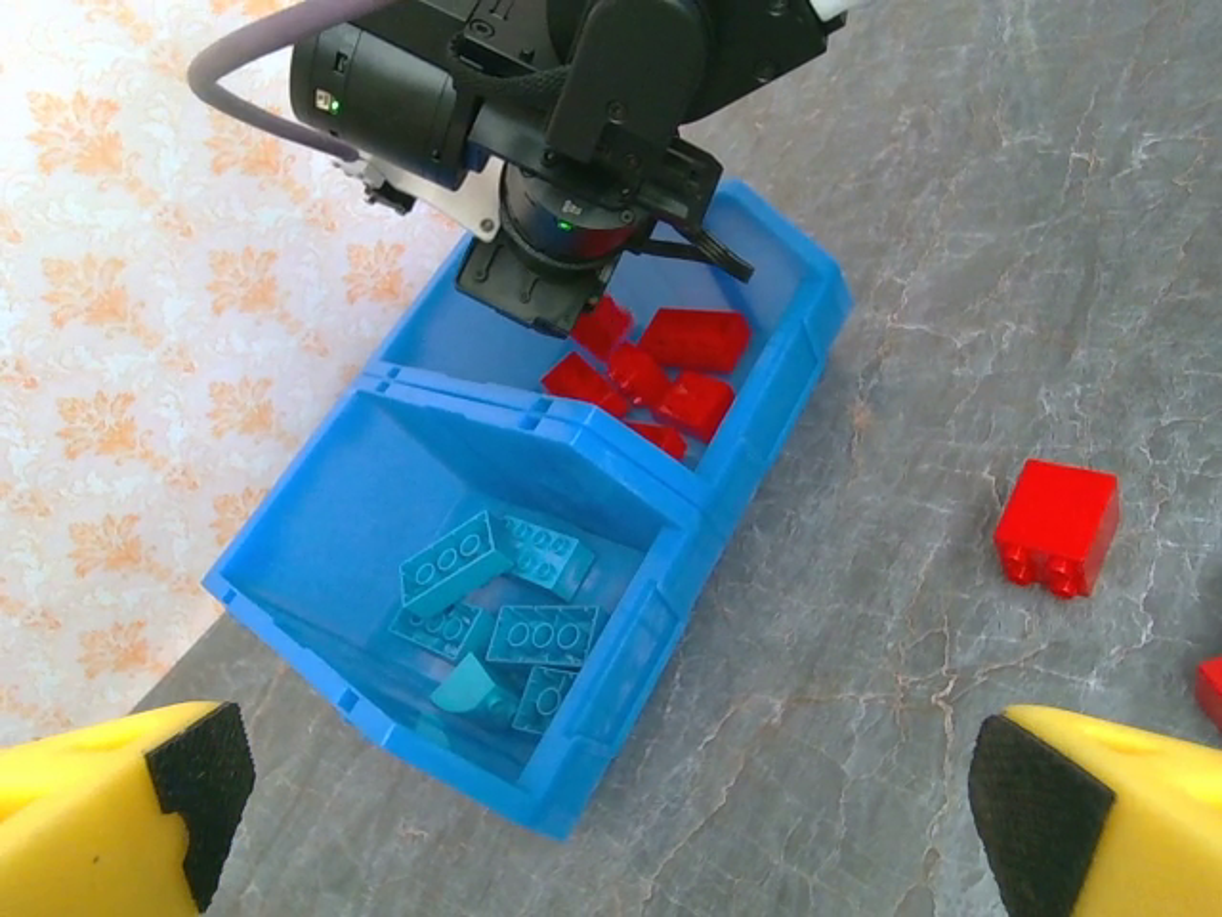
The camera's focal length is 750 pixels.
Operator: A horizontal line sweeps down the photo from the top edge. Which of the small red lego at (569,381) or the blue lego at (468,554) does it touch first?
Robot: the small red lego
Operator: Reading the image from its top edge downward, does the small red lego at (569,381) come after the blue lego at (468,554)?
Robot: no
